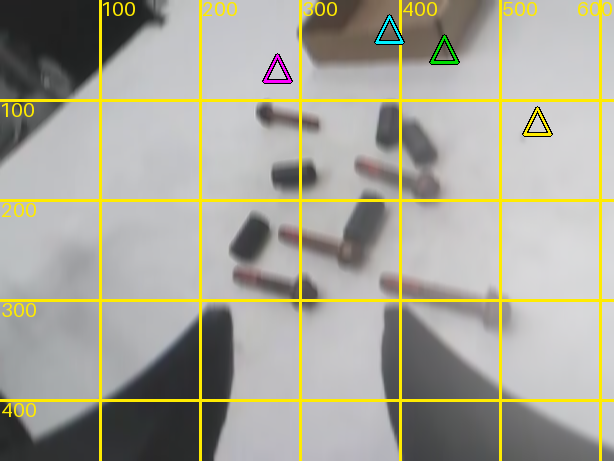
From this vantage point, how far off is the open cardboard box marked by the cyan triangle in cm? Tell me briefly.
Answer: Approximately 39.9 cm.
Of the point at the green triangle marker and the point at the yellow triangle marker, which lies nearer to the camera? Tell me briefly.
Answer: Closer: the point at the yellow triangle marker
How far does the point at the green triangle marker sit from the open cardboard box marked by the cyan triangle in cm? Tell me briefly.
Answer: Estimated: 5.0 cm.
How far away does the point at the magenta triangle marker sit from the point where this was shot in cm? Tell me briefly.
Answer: It's about 51.8 cm away.
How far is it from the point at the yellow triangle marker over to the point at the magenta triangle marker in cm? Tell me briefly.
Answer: I get 29.3 cm.
